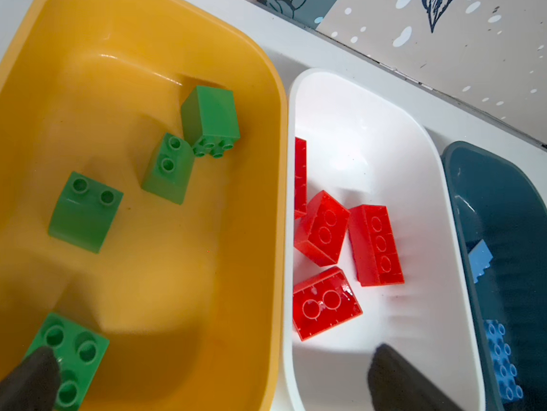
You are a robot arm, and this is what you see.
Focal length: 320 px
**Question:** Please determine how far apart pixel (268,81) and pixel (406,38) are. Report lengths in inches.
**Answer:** 12.3in

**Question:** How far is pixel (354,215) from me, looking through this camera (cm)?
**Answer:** 30.9cm

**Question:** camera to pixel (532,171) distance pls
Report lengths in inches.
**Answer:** 23.3in

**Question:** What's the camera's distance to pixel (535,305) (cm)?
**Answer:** 39.4cm

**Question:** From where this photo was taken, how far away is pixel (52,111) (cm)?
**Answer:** 19.0cm

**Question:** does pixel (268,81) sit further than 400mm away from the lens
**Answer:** No

